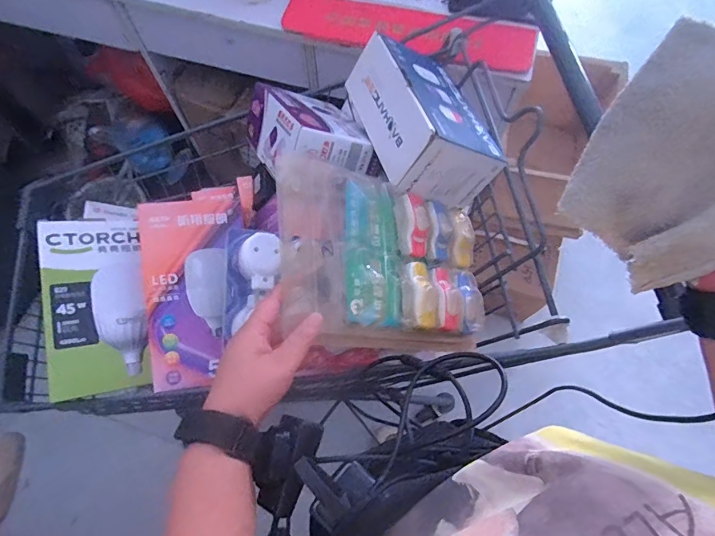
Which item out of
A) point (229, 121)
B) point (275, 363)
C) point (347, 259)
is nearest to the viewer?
point (275, 363)

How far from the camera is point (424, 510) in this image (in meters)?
0.324

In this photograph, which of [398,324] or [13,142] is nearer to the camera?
[398,324]

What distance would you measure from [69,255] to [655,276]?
2.132ft

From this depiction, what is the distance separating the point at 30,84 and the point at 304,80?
1208 mm

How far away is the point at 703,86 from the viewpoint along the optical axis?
0.278 metres

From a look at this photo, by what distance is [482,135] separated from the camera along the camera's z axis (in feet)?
1.760

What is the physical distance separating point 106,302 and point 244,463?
0.385 meters

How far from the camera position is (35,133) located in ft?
4.970

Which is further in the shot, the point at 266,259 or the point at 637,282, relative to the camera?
the point at 266,259

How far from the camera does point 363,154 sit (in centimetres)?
55.0

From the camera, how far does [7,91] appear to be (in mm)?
1423

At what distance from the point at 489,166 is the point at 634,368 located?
0.962ft

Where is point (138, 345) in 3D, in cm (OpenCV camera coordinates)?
(-29.7, 10.6, 59.3)

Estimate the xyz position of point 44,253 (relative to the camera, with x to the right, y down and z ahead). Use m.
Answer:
(-0.400, -0.019, 0.561)

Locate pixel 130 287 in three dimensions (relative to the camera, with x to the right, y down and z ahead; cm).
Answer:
(-31.4, 2.6, 60.6)

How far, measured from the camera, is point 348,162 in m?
0.544

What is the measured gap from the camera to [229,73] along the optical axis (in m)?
0.953

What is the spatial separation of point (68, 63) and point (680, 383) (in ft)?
6.530

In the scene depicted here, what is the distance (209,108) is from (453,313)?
859 mm

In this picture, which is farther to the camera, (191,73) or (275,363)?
(191,73)

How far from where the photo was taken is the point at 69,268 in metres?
0.570

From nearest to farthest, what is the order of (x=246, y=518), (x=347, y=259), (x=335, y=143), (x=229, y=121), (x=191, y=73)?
(x=246, y=518) < (x=347, y=259) < (x=335, y=143) < (x=191, y=73) < (x=229, y=121)
